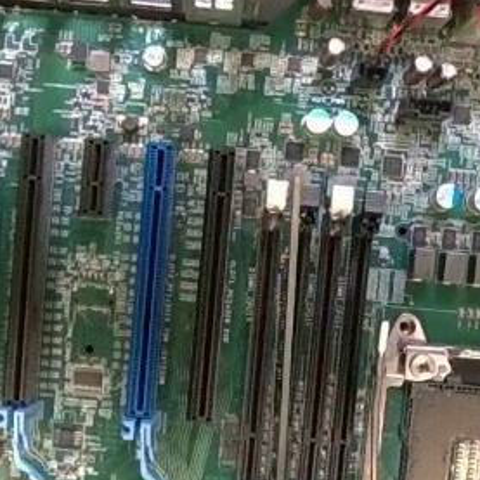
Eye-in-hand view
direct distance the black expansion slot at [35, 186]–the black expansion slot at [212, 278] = 63 mm.
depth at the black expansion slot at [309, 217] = 218 mm.
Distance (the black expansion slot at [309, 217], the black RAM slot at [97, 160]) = 70 mm.
